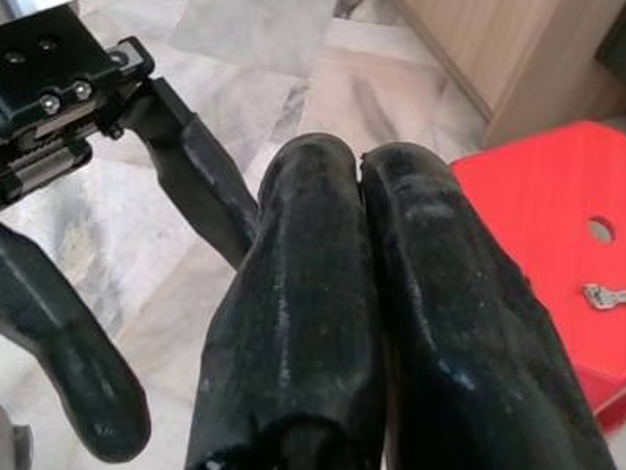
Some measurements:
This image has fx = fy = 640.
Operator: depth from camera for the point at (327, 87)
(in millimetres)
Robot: around 1267 millimetres
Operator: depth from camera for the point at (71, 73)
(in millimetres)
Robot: around 171 millimetres
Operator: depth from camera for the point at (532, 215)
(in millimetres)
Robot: around 610 millimetres
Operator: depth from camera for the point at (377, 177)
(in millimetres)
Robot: around 83 millimetres
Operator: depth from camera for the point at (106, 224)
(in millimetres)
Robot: around 1039 millimetres
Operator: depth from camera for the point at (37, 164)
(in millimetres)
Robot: around 184 millimetres
